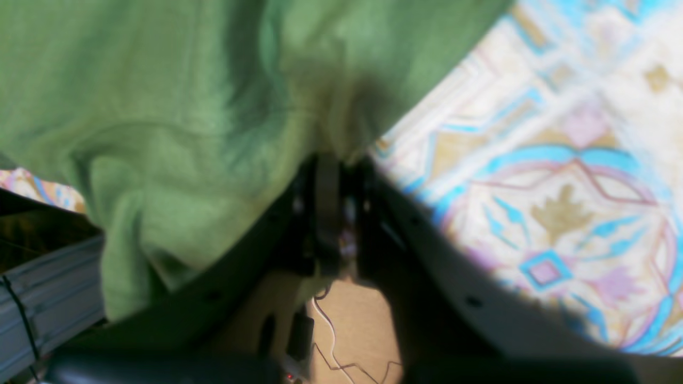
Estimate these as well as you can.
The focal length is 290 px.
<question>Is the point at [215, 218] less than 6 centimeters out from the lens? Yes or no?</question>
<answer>no</answer>
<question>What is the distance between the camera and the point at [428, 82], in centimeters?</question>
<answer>The z-distance from the camera to the point at [428, 82] is 9.9 centimeters.</answer>
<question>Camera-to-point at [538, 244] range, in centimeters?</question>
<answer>Relative to the camera, the point at [538, 244] sits at a depth of 10.2 centimeters.</answer>
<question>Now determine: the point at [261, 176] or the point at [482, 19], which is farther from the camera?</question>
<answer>From the camera's viewpoint, the farther of the point at [261, 176] and the point at [482, 19] is the point at [261, 176].</answer>
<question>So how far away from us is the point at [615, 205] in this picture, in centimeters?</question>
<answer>Measured from the camera, the point at [615, 205] is 9.3 centimeters away.</answer>
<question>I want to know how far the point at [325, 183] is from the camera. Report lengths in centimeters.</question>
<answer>The image puts the point at [325, 183] at a depth of 9.4 centimeters.</answer>
